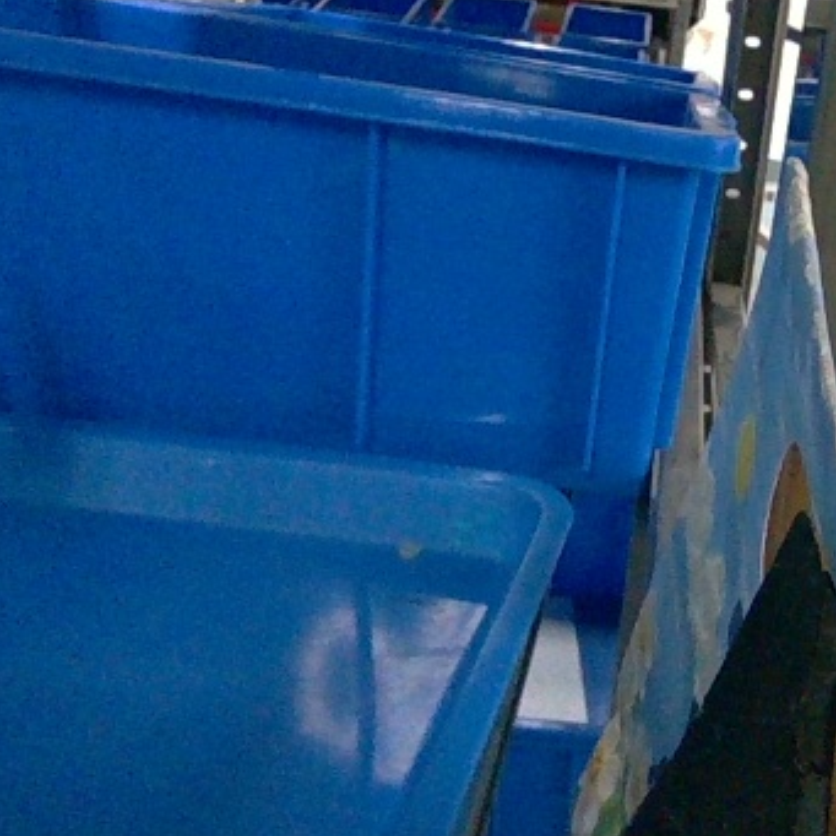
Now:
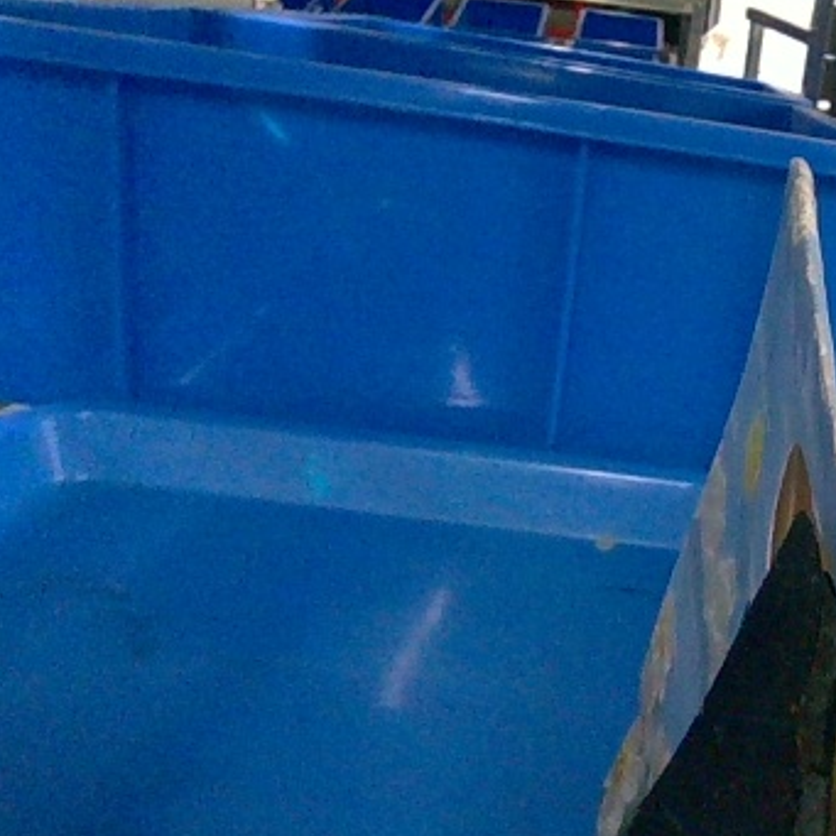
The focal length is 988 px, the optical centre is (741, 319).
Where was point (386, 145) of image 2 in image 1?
[157, 122]
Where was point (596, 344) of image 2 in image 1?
[393, 333]
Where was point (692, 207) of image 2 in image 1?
[486, 188]
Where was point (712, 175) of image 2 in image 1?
[505, 154]
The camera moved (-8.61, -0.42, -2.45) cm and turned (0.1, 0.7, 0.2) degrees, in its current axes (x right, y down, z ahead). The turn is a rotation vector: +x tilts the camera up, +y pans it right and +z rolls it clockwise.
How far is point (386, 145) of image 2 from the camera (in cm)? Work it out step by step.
In image 1: (157, 122)
Lens distortion: small
With the camera's turn undone = (157, 122) rotated by (-0.1, -0.7, -0.2) degrees = (140, 124)
Parallax in x = 140 - 386 = -246 px
Pixels from centre = 140 - 741 = -601 px
Depth = (focal length * move right - pixels from centre * move ahead) / parallax = (988 * (-8.61) - (-601) * (-2.45)) / (-246) = (-8506.68 - 1472.45) / (-246) = -9979.13 / (-246) = 40.6 cm
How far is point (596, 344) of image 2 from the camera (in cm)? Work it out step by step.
In image 1: (393, 333)
Lens distortion: small
With the camera's turn undone = (393, 333) rotated by (-0.1, -0.7, -0.2) degrees = (379, 336)
Parallax in x = 379 - 596 = -217 px
Pixels from centre = 379 - 741 = -362 px
Depth = (focal length * move right - pixels from centre * move ahead) / parallax = (988 * (-8.61) - (-362) * (-2.45)) / (-217) = (-8506.68 - 886.9) / (-217) = -9393.58 / (-217) = 43.3 cm
